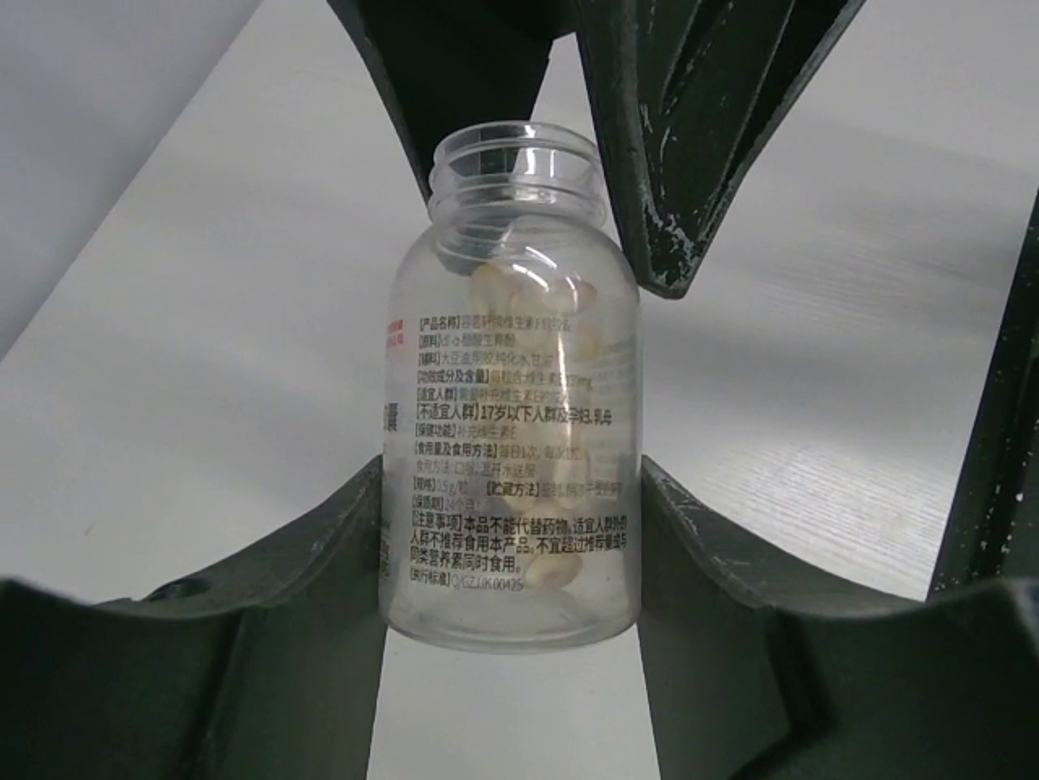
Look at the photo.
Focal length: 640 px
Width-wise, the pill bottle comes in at 1.8in.
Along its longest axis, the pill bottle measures 3.6in.
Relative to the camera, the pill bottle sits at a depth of 4.1in.
